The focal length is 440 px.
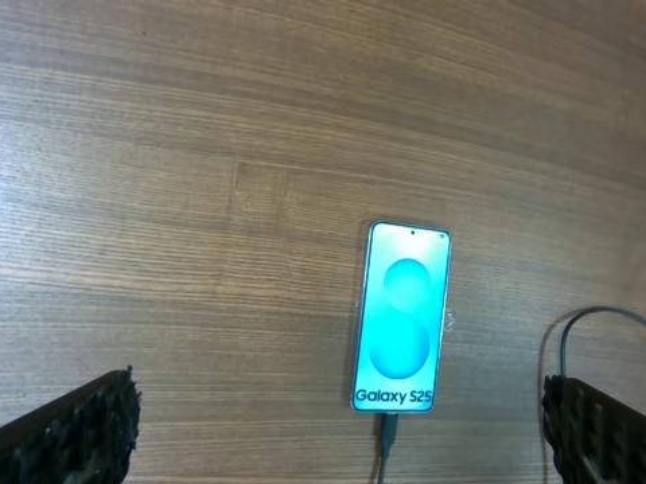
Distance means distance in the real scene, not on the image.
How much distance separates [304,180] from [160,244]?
11.1 cm

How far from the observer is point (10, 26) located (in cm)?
28.5

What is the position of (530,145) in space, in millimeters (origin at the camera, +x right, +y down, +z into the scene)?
(189, -87, 384)

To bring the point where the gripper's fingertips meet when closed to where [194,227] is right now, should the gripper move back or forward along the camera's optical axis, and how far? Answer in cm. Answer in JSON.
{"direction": "forward", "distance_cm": 21.5}

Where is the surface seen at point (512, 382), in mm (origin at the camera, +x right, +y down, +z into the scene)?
(167, 124, 373)

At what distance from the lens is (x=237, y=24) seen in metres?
0.320

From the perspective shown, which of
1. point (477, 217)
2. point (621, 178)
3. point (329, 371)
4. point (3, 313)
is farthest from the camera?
point (621, 178)

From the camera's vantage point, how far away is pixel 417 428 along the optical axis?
0.349 meters

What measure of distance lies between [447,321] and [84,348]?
0.877ft

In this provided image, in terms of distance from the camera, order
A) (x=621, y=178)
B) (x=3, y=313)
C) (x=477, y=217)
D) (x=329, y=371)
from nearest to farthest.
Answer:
(x=3, y=313) < (x=329, y=371) < (x=477, y=217) < (x=621, y=178)

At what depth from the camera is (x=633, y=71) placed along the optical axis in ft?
1.370

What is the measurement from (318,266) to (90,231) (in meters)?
0.155

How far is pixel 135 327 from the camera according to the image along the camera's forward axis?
0.980 ft

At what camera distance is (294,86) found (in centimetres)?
33.0

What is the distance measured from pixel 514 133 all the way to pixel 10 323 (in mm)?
407

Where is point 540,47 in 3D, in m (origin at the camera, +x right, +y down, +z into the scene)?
(0.201, -0.180, 0.389)

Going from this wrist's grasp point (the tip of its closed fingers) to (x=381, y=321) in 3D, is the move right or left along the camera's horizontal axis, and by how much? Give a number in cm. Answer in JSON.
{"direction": "right", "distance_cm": 4.1}

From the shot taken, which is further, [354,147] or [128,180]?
[354,147]

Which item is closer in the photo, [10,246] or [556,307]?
[10,246]

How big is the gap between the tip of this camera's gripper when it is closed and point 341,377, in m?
0.249

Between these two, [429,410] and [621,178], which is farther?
[621,178]

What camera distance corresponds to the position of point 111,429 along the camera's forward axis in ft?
0.292

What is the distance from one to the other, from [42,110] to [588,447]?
33.4cm

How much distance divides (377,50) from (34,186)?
0.263 m

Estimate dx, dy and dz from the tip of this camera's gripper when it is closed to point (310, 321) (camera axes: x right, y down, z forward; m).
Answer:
(-0.014, 0.026, 0.234)

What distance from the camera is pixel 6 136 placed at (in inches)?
11.14

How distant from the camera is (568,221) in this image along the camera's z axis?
39.3 centimetres
